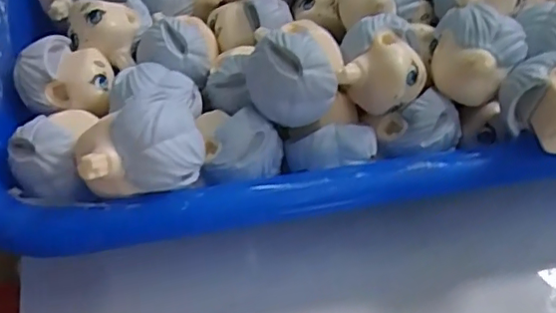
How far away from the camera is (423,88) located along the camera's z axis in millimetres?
148

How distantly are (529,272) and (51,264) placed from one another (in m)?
0.126

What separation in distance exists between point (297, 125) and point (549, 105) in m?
0.061

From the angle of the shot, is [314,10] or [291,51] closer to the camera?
[291,51]

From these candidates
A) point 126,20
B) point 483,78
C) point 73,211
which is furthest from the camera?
point 126,20

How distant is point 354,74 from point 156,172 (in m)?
0.054

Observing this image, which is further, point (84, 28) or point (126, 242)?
point (84, 28)

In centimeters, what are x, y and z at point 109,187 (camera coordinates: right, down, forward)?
(-3.7, 0.7, 12.2)

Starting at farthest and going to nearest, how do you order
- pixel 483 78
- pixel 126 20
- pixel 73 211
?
pixel 126 20, pixel 483 78, pixel 73 211

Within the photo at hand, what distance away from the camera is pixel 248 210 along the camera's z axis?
0.130m

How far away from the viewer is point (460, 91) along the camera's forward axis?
0.477 feet

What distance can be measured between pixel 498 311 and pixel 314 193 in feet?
0.200

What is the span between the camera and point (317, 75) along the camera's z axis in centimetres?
13.1

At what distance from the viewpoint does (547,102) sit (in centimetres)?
13.4

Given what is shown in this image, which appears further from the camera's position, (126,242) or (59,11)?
(59,11)

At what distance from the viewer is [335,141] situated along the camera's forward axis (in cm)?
14.1

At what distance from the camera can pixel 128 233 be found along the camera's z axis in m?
0.124

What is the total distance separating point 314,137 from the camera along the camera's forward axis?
0.465ft

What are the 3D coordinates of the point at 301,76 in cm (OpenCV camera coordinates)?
(0.5, -1.9, 12.9)

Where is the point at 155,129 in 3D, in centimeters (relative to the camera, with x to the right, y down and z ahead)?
(-2.6, -0.6, 12.0)

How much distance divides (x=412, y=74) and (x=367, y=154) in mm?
23

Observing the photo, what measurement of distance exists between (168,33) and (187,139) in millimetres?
47

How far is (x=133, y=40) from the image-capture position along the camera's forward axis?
0.167 m
